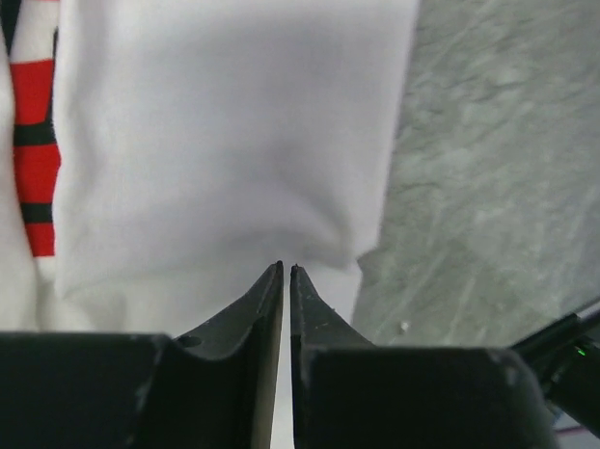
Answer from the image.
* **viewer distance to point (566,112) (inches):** 8.7
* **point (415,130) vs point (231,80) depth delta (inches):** 1.8
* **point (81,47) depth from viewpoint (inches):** 4.3
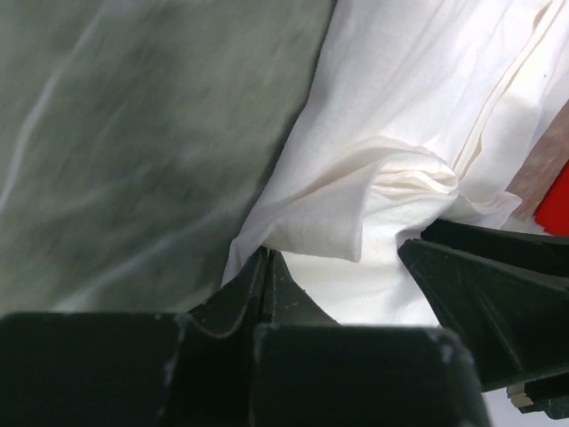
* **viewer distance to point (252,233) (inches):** 5.4
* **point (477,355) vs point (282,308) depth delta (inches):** 3.5
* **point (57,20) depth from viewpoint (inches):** 3.1
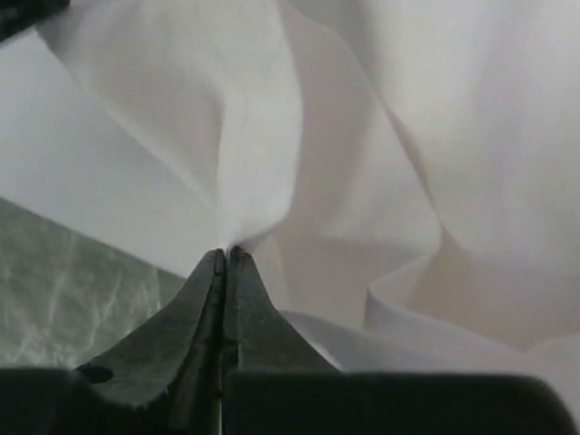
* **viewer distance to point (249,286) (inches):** 4.6
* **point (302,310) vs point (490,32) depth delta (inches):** 1.4
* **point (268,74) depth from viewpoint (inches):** 6.0
